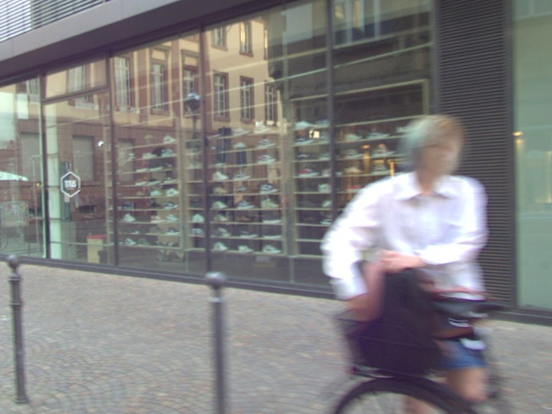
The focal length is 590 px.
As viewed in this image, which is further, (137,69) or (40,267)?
(40,267)

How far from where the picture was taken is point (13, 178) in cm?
2444

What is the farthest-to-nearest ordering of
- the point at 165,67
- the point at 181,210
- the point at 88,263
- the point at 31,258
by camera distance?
the point at 31,258 > the point at 88,263 > the point at 165,67 > the point at 181,210

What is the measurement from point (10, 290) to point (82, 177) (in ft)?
13.3

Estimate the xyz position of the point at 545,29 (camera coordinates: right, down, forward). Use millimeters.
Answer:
(2612, -1716, 6347)

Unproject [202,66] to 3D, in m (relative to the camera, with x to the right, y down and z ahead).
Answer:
(-1.08, -1.97, 8.36)

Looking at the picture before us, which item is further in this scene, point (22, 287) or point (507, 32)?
point (22, 287)

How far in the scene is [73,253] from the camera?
1142 centimetres

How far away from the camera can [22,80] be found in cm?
1093

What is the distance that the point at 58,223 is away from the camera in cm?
1112

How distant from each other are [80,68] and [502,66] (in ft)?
23.9

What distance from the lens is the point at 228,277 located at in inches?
324

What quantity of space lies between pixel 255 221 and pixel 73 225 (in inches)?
196

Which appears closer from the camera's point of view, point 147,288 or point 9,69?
point 147,288

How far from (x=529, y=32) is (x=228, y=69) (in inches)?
176

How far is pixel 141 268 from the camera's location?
31.1 feet

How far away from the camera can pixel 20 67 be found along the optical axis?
35.0 ft

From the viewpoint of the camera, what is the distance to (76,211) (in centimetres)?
1072

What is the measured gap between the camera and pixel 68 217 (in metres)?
10.7

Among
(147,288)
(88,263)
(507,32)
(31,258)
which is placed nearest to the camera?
(507,32)

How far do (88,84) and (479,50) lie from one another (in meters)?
6.93

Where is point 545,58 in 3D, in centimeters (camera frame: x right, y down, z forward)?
(261, -144, 634)

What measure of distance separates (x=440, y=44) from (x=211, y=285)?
4221mm
